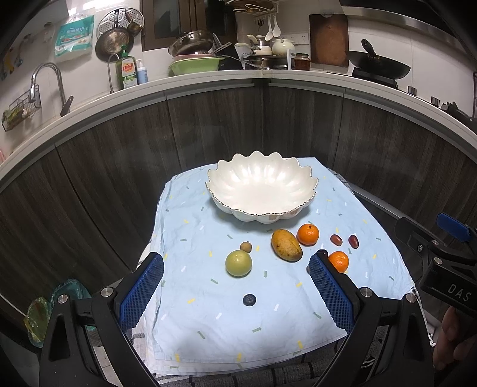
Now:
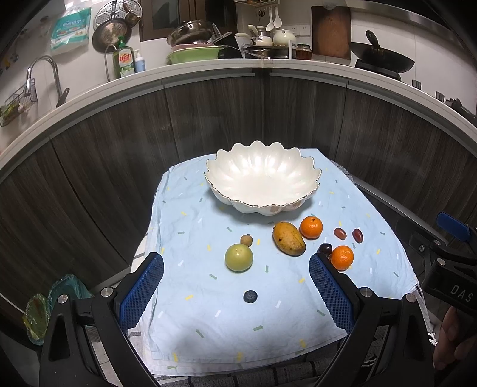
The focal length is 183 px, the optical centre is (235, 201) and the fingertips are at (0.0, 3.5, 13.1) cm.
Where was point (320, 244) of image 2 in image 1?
[316, 250]
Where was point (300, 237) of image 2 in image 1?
[298, 244]
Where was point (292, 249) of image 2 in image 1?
[290, 255]
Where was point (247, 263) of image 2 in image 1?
[246, 269]
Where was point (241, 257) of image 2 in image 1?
[241, 263]
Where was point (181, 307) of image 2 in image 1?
[183, 309]
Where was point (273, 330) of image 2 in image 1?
[272, 332]
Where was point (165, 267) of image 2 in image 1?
[166, 268]
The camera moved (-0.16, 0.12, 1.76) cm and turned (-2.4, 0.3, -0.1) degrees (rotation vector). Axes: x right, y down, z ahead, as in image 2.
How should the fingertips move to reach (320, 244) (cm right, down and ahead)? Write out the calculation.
Same point in image 1: (316, 250)
Lens distortion: too large to triangulate
Depth ≈ 32.8 cm
Right of the camera ≈ 16.6 cm
Down from the camera ≈ 8.4 cm
Offset = (right, down, depth) − fingertips = (16.6, 8.4, 32.8) − (0.0, 3.5, 13.1) = (16.6, 4.9, 19.7) cm
Between the fingers? no
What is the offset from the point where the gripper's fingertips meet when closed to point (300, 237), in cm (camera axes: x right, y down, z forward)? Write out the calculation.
Same point in image 1: (298, 244)
Lens distortion: small
Without the rotation = (298, 244) rotated by (2.4, -0.3, 0.1) degrees = (296, 236)
Disparity in x = 296 − 300 = -4 px, too small to triangulate
Depth ≈ 31.6 cm
Right of the camera ≈ 11.9 cm
Down from the camera ≈ 6.6 cm
Offset = (right, down, depth) − fingertips = (11.9, 6.6, 31.6) − (0.0, 3.5, 13.1) = (11.9, 3.1, 18.5) cm
Between the fingers? no
